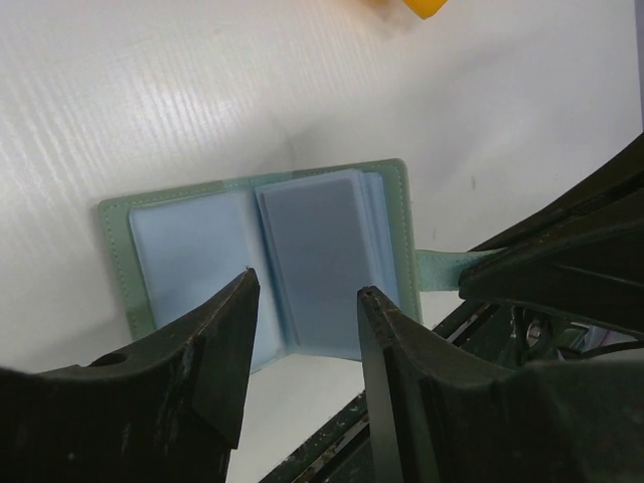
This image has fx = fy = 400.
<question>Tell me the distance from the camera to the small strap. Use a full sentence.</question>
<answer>The estimated depth of the small strap from the camera is 170 mm.</answer>
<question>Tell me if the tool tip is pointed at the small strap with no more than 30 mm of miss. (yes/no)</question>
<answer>No.</answer>
